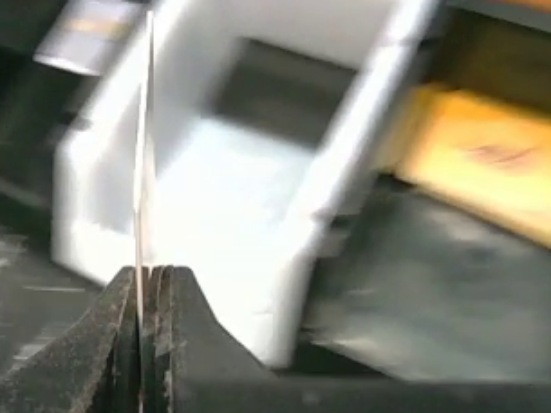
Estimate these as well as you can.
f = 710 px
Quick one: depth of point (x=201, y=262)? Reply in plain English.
In this image, the depth of point (x=201, y=262) is roughly 369 millimetres.
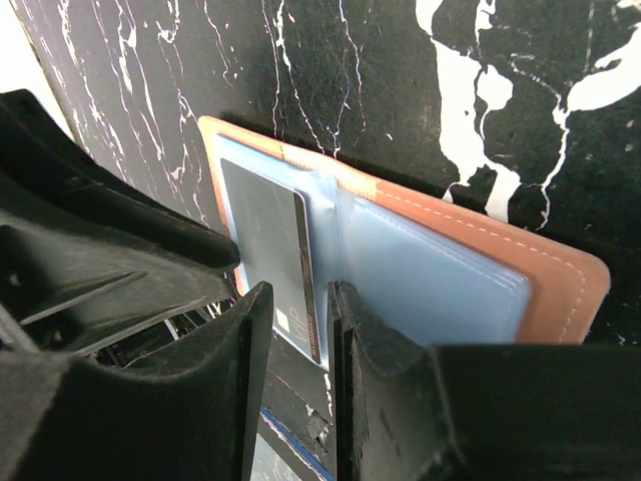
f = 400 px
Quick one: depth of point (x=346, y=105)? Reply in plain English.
In this image, the depth of point (x=346, y=105) is roughly 113 millimetres.
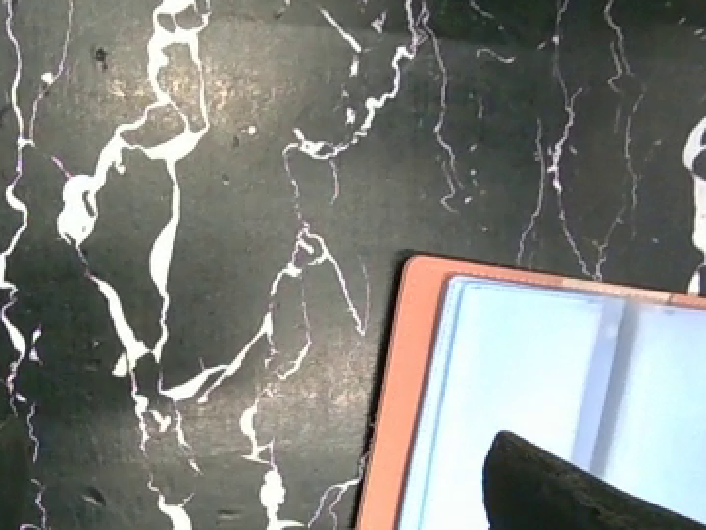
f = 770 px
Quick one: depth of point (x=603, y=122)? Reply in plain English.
In this image, the depth of point (x=603, y=122) is roughly 277 millimetres.
